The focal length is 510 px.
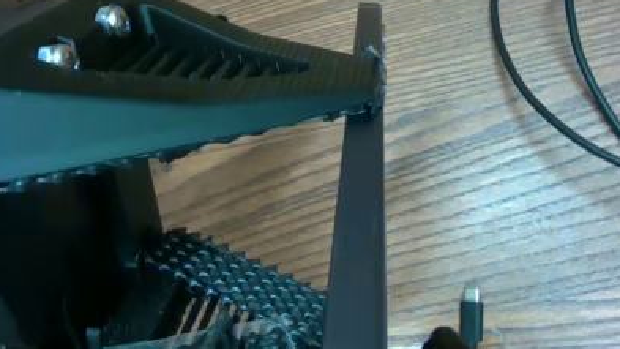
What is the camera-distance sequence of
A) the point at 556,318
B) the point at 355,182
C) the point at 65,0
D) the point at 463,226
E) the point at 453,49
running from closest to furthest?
the point at 355,182
the point at 65,0
the point at 556,318
the point at 463,226
the point at 453,49

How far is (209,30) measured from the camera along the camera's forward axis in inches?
4.66

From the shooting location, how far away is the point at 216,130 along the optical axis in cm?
9.8

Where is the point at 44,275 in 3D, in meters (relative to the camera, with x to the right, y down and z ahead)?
(-0.064, 0.024, 0.128)

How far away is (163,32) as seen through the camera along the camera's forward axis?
124 mm

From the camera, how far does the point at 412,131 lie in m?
0.307

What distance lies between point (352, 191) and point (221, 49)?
0.168 feet

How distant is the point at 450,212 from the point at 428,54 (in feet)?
0.332

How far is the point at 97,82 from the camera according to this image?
94mm

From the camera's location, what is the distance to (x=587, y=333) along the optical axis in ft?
0.824

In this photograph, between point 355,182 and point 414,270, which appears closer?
point 355,182

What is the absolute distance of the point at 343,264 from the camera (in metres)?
0.078

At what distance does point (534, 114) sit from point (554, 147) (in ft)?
0.074

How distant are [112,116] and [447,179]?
0.758ft

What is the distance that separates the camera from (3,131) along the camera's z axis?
0.092 m

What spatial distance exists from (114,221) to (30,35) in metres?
0.073

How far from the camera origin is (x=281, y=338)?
5.77 inches

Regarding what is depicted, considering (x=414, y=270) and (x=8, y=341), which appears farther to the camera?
(x=414, y=270)

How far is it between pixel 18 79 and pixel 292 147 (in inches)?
9.57

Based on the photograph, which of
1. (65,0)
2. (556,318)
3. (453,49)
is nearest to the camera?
(65,0)

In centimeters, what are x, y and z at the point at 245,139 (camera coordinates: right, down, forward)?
(-4.2, -2.3, 34.3)

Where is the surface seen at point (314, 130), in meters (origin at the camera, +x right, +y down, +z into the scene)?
(0.004, -0.028, 0.329)

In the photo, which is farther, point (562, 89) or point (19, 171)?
point (562, 89)
